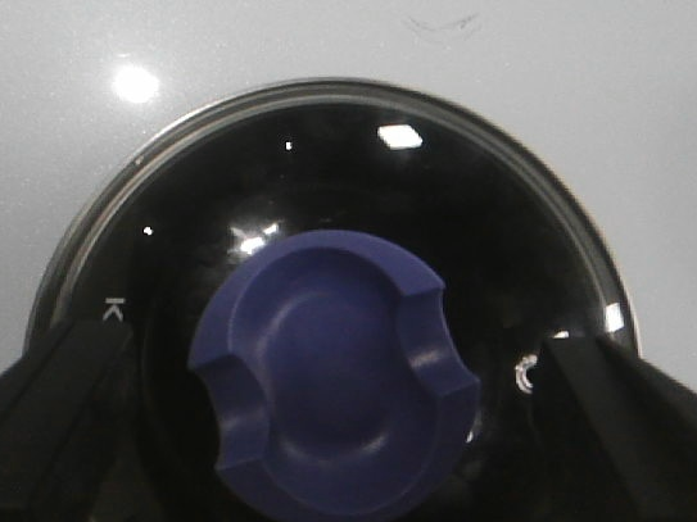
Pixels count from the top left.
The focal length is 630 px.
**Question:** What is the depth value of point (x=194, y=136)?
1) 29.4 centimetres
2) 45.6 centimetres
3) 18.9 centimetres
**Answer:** 3

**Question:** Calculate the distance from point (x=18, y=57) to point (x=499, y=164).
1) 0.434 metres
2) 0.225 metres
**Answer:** 2

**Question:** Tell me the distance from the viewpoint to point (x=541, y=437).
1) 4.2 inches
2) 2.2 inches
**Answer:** 1

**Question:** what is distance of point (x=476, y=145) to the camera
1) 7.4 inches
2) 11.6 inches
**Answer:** 1

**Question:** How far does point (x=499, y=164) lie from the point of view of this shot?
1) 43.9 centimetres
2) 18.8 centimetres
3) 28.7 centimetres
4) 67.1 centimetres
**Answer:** 2

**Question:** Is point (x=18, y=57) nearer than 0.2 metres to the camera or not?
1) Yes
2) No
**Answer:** 2

